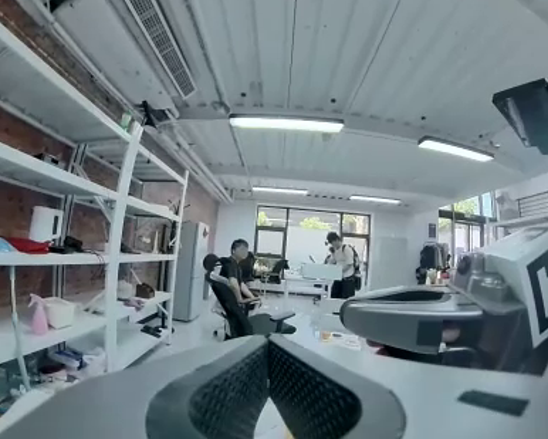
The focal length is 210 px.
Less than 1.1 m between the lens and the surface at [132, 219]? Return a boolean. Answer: False
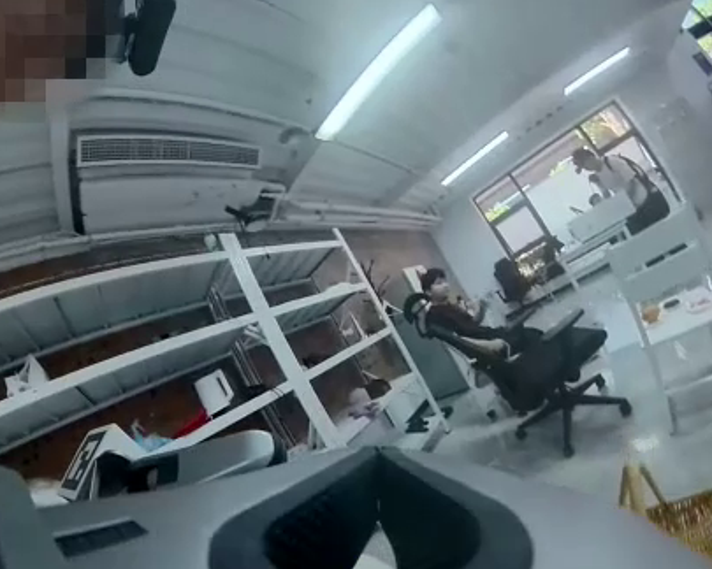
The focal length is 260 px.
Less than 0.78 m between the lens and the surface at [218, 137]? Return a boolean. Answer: False
